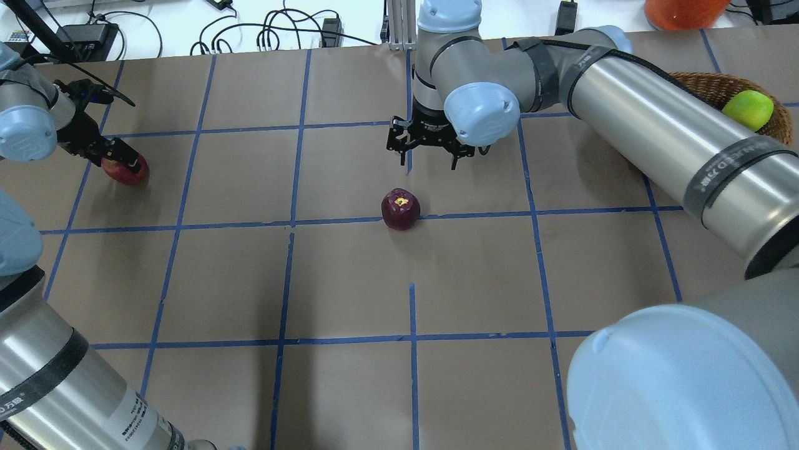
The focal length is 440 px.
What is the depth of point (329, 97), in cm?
102.9
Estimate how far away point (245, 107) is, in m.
1.030
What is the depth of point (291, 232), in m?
0.884
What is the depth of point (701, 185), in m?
0.336
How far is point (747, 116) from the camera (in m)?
0.852
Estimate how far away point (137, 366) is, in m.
0.795
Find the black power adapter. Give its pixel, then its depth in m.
(567, 14), 1.169 m
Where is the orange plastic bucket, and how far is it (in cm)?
(677, 15), 109.6 cm
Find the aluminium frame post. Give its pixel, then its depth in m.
(402, 14), 0.974 m
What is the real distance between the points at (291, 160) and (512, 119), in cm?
59.3
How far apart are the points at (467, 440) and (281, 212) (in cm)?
55.5
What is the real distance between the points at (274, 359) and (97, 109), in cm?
77.0
